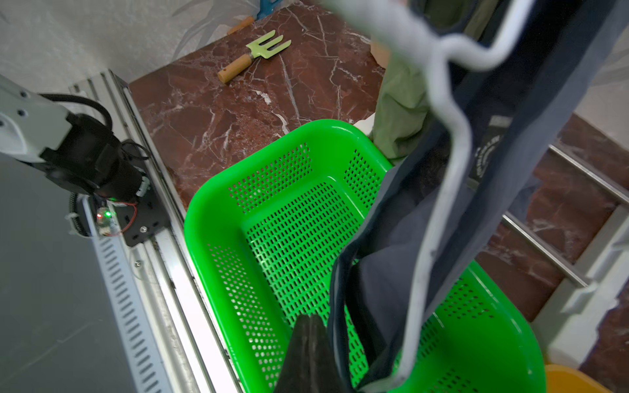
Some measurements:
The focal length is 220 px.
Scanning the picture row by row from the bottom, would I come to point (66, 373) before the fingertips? Yes.
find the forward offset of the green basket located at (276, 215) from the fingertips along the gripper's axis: About 259 mm.
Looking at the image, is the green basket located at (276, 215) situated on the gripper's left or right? Left.
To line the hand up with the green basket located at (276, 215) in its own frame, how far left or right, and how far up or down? Left by 55 mm, then down by 103 mm.
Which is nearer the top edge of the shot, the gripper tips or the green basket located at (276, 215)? The green basket located at (276, 215).
